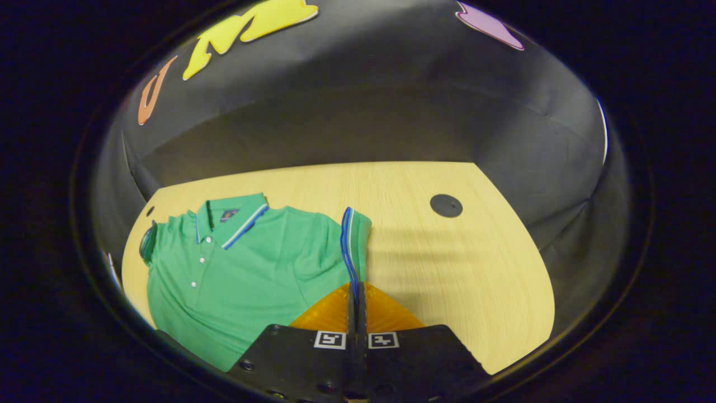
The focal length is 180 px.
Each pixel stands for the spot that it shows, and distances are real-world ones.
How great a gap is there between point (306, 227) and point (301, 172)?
0.16 meters

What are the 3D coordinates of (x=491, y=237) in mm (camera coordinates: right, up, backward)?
(195, -53, -206)

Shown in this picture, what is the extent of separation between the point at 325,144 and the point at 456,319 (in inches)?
14.30

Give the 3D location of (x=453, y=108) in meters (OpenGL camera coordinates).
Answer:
(0.163, 0.190, -0.234)

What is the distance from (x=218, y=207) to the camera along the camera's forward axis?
269 millimetres

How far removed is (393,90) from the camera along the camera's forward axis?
217 mm

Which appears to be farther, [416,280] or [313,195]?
[313,195]

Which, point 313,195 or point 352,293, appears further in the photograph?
point 313,195

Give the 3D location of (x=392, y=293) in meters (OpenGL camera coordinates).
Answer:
(0.036, -0.104, -0.165)

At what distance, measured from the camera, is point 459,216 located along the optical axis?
0.789 feet

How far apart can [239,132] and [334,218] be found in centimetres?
26.9

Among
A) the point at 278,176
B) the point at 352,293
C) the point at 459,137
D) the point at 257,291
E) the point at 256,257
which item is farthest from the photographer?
the point at 278,176

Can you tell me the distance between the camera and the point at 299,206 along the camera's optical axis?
27.1 cm

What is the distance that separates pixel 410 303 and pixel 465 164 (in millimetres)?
355

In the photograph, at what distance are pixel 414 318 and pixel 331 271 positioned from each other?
4.97 inches

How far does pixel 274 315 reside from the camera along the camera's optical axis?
141mm

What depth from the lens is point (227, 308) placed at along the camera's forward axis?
0.13 m

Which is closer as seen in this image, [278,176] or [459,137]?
[459,137]

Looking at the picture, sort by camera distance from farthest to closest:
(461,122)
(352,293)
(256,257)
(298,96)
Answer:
(461,122)
(298,96)
(256,257)
(352,293)

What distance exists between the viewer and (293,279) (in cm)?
18.0

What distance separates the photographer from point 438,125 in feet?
0.88

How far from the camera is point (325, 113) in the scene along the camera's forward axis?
0.832 ft

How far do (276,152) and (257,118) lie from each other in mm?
93
